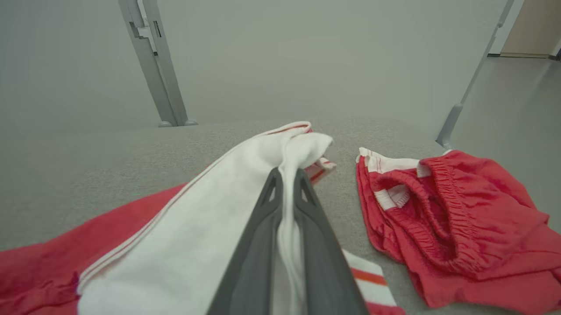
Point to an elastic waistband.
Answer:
(451,218)

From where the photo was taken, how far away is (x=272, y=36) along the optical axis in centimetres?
55.3

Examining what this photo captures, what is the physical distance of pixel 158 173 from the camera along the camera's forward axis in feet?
0.846

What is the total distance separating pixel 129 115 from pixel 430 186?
0.733 m

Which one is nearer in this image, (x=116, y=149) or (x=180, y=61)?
(x=116, y=149)

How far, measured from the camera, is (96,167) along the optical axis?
275 millimetres

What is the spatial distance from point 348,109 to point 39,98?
88.9 cm

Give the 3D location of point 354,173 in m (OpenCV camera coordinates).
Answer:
(0.092, 0.020, 0.264)

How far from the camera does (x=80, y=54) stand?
517 mm

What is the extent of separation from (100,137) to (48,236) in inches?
7.94

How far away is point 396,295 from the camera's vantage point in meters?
0.158

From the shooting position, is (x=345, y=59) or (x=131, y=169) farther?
(x=345, y=59)

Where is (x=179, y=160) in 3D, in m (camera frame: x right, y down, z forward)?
(-0.128, 0.005, 0.280)

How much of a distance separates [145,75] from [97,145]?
326 mm

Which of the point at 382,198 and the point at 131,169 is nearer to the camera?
the point at 382,198

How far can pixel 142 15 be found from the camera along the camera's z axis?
1.610 ft

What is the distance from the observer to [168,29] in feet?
1.677

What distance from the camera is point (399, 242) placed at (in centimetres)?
17.8
